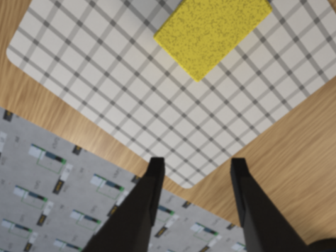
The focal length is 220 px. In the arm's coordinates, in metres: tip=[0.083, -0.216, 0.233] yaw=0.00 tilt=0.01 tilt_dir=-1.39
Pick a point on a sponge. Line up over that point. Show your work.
Sponge: pixel (213, 20)
Where the gripper would land: (197, 80)
Error right in the picture ≈ 0.012 m
Error up in the picture ≈ 0.059 m
Picture right, in the arm's axes = (cos(yaw), sin(yaw)) = (cos(0.00), sin(0.00)) = (1.000, 0.000)
Picture up, in the arm's axes = (-sin(yaw), cos(yaw)) = (0.000, 1.000)
Move = error right * picture right + error up * picture up = 0.012 * (1.000, 0.000) + 0.059 * (0.000, 1.000) = (0.012, 0.059) m
Goal = tip + move = (0.083, -0.216) + (0.012, 0.059) = (0.095, -0.157) m
Distance to move = sqrt(0.012^2 + 0.059^2) = 0.060 m
Lined up before moving (within 0.02 m)? 0.060 >= 0.02, so no
